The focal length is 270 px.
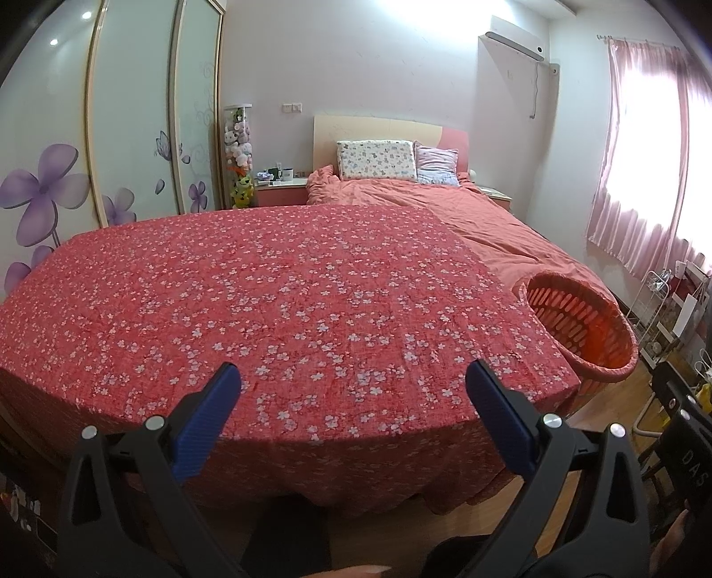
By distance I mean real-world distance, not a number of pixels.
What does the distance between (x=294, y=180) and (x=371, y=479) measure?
222.5cm

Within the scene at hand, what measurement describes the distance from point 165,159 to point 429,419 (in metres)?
1.791

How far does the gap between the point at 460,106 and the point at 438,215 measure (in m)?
1.532

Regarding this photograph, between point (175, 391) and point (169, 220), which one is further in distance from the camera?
point (169, 220)

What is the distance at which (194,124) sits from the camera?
4.700 feet

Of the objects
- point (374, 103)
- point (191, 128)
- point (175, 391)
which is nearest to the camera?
point (175, 391)

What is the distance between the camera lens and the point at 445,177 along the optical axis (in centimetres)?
214.4

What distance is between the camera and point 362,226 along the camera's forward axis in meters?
0.546

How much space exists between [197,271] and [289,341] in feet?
0.708

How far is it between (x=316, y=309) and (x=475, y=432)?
0.217m

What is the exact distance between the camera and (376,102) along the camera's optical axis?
6.493ft

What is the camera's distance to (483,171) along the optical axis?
7.990 feet

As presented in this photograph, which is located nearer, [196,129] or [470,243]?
[470,243]

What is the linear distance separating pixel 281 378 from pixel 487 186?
2985 millimetres

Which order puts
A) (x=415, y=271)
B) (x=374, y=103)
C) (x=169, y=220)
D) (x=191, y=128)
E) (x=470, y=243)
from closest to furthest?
(x=415, y=271), (x=169, y=220), (x=470, y=243), (x=191, y=128), (x=374, y=103)

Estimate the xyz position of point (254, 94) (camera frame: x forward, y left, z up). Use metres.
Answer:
(1.773, 0.858, 1.684)

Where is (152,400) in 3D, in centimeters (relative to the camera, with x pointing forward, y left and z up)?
(18.2, 18.2, -9.9)

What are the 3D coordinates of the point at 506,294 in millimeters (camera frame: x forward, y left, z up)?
(362, -224, -4)

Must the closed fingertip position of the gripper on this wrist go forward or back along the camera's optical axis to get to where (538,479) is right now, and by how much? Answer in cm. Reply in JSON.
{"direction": "back", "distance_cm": 8.8}

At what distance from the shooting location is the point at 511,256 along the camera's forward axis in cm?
107.2

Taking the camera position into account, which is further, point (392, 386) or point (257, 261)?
point (257, 261)

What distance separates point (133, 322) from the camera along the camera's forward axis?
0.260m

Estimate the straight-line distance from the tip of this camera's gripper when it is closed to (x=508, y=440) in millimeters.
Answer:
81

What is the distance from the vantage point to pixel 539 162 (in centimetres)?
239.5

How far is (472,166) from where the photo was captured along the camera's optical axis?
2402mm

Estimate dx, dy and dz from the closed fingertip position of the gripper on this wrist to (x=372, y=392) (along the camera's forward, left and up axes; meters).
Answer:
(0.090, -0.015, -0.051)

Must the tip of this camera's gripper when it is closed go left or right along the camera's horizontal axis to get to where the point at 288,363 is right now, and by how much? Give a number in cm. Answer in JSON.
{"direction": "left", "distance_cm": 6.1}
